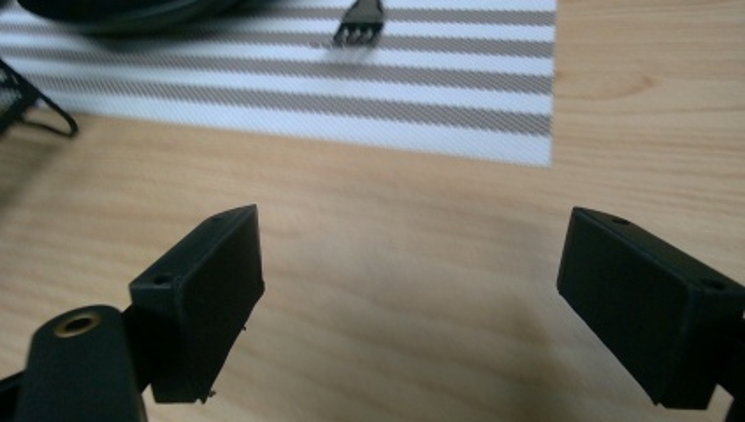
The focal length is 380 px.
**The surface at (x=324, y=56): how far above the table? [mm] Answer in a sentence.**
It's 0mm up.

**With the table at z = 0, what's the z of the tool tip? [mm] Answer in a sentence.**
The drop is 22mm.

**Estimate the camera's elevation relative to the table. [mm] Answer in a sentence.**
The camera is at 123mm.

